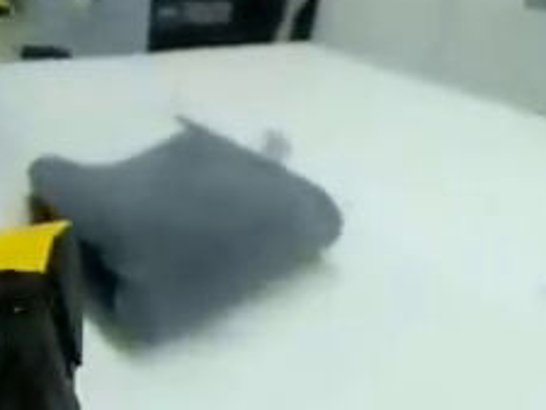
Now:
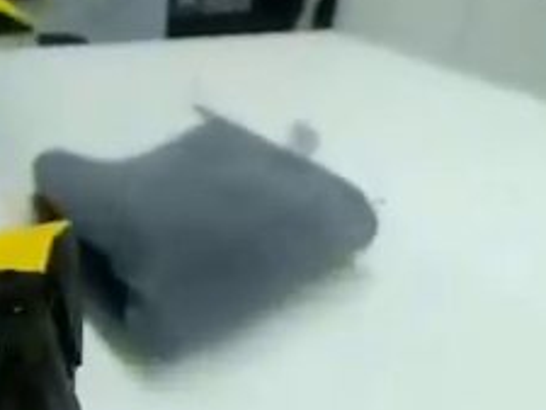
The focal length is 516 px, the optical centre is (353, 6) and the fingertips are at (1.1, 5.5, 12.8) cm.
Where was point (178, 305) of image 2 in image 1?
[162, 293]
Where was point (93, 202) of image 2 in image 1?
[85, 204]
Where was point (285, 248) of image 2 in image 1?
[258, 245]
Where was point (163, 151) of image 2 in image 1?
[150, 156]
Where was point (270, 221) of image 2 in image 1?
[250, 227]
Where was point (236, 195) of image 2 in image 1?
[217, 200]
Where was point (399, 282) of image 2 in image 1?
[372, 282]
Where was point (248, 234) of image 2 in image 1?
[225, 231]
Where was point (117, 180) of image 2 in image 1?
[107, 184]
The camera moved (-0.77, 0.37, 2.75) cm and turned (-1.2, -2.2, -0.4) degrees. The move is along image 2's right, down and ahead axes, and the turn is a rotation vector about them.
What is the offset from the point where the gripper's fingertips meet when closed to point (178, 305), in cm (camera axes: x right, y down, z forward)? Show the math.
Match in image 1: (162, 293)
Lens distortion: too large to triangulate
Depth by eye ~ 20.9 cm
Right of the camera ~ -8.5 cm
Down from the camera ~ 14.5 cm
From the fingertips = (right, down, depth) - fingertips = (-8.5, 14.5, 20.9) - (1.1, 5.5, 12.8) = (-9.6, 9.0, 8.1) cm
Between the fingers? no
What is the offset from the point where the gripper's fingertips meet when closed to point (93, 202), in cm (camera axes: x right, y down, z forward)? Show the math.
Match in image 1: (85, 204)
Lens distortion: too large to triangulate
Depth by eye ~ 24.2 cm
Right of the camera ~ -14.3 cm
Down from the camera ~ 10.8 cm
From the fingertips = (right, down, depth) - fingertips = (-14.3, 10.8, 24.2) - (1.1, 5.5, 12.8) = (-15.4, 5.3, 11.4) cm
Between the fingers? no
